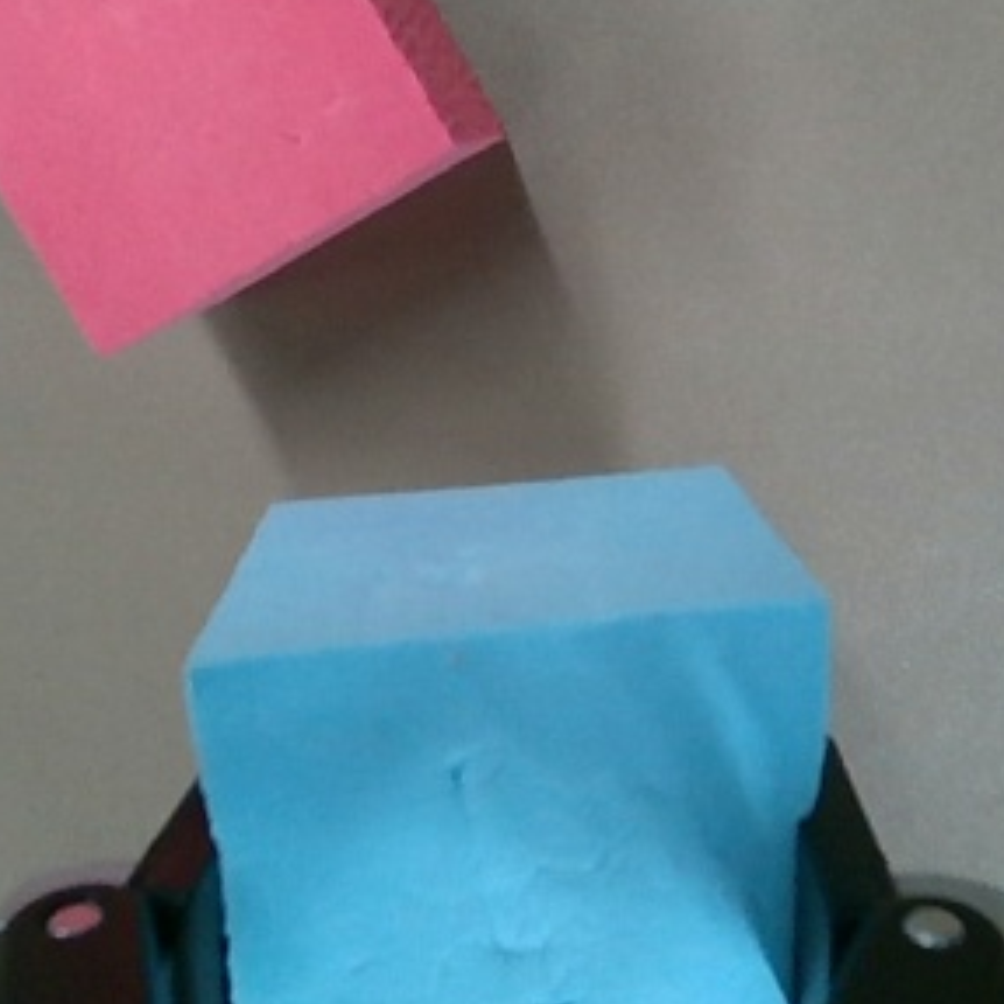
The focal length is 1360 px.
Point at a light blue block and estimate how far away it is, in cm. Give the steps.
Position in the image: (508, 722)
Edges: (211, 813), (802, 813)
Size in the image = 802 - 211 = 591 px
Actual size ≈ 5.7 cm
Depth = focal length · actual size / size in the image = 1360 · 5.7 / 591 = 13.1 cm
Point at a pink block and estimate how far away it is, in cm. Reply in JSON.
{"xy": [190, 57], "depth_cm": 18.8}
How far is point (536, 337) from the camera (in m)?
0.253
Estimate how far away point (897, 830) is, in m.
0.268
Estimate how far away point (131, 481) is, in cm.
26.2
